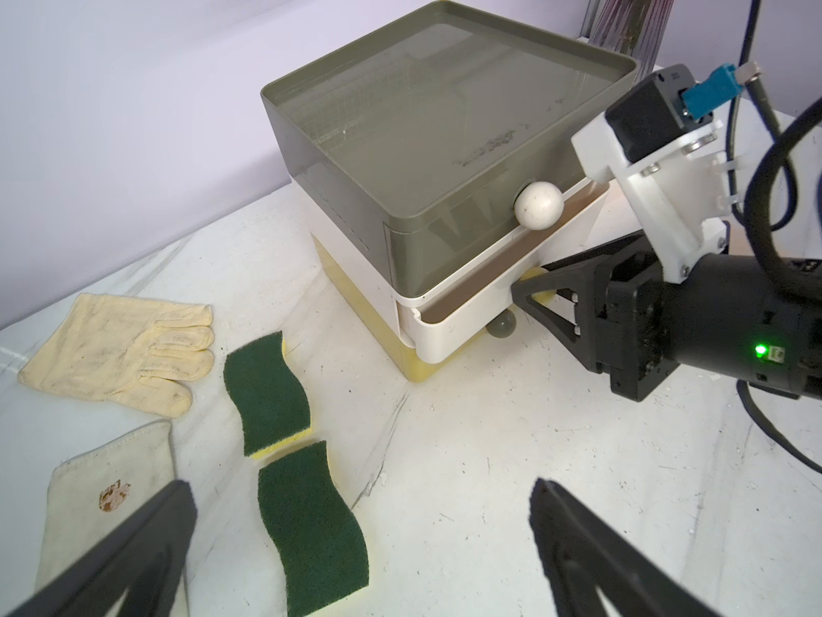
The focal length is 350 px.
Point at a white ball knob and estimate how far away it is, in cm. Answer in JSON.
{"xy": [540, 200], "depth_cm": 21.4}
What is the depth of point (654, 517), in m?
0.274
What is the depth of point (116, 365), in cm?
42.5
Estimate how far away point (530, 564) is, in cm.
27.1
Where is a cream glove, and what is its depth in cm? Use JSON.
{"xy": [122, 345], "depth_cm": 44.0}
